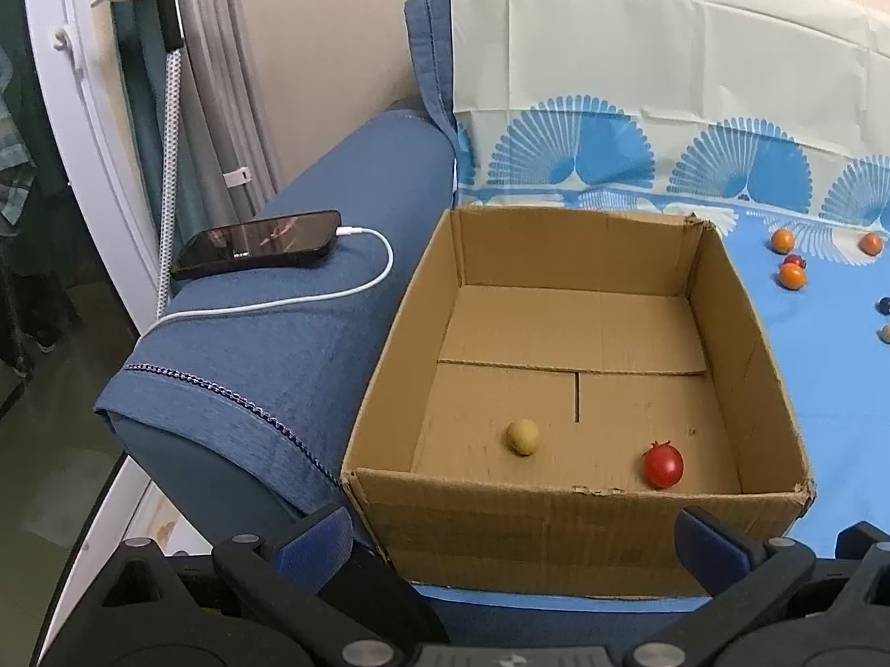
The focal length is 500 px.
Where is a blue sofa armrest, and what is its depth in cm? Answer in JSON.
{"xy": [264, 358], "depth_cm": 31.4}
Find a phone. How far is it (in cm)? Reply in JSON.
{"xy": [261, 243], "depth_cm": 37.9}
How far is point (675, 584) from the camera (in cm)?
31.9
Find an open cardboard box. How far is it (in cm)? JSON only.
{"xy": [744, 318], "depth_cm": 38.3}
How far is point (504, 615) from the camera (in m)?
0.34
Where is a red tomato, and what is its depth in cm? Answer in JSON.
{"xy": [664, 466], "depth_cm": 36.0}
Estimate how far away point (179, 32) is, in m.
0.47
